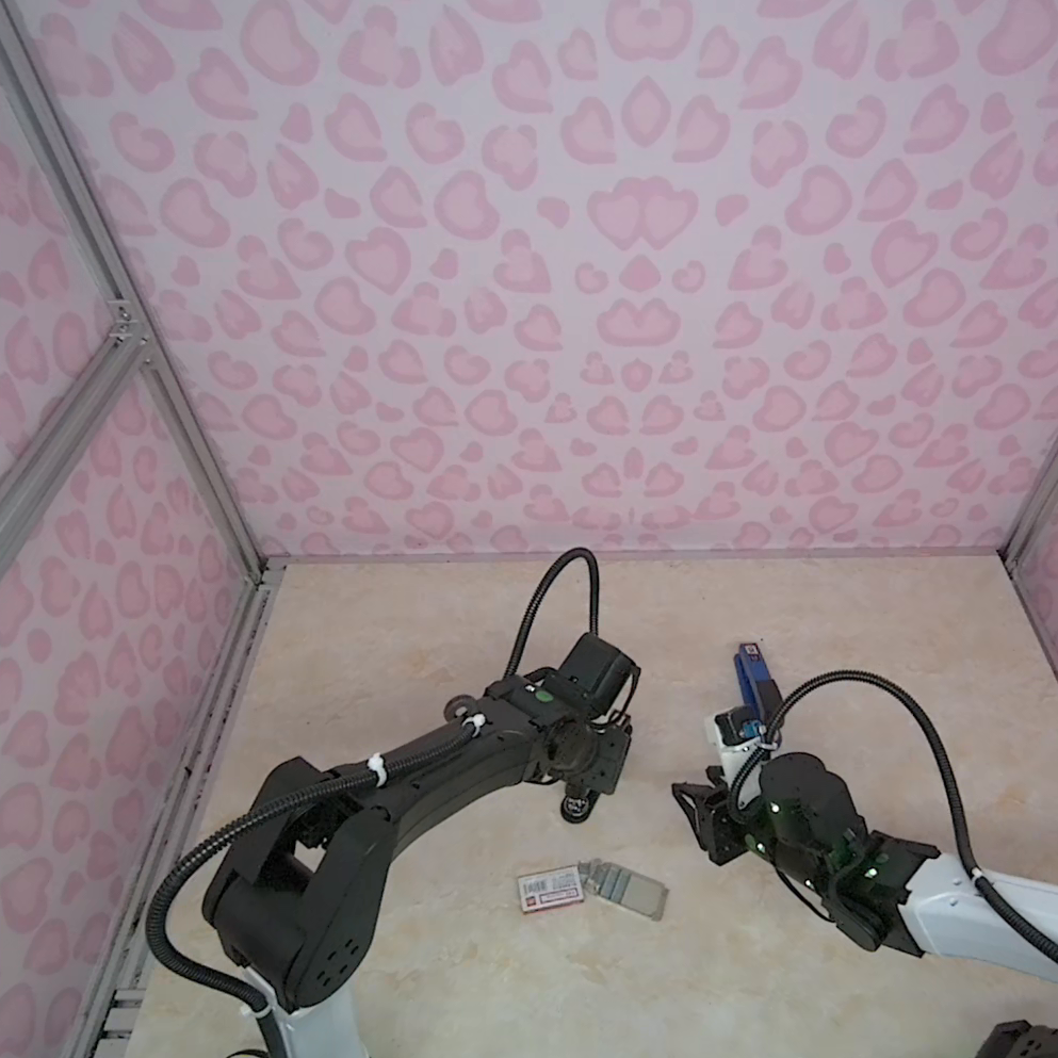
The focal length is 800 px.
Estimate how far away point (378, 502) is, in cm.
117.8
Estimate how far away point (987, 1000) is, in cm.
82.8
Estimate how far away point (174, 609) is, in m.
1.063
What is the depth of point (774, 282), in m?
0.944
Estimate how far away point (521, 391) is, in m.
1.052
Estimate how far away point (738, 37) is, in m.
0.774
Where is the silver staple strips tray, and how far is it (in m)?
(623, 886), 0.900 m
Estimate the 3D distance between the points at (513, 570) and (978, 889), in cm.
81.2
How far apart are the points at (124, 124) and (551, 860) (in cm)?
89.1
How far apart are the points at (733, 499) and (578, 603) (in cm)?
28.0
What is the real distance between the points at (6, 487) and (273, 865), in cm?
50.9
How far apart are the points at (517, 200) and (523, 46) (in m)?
0.141
